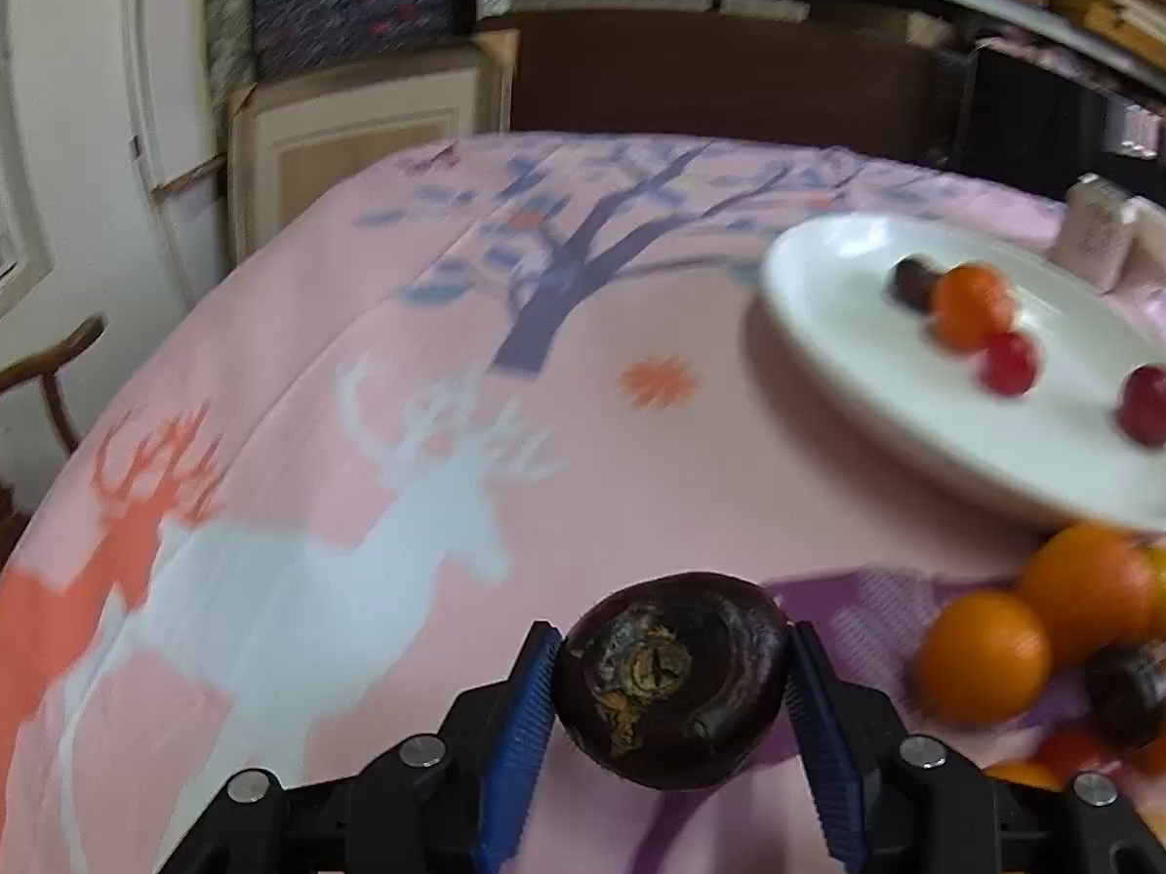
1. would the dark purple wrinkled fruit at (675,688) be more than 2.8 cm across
yes
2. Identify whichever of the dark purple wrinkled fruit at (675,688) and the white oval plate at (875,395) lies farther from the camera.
The white oval plate is more distant.
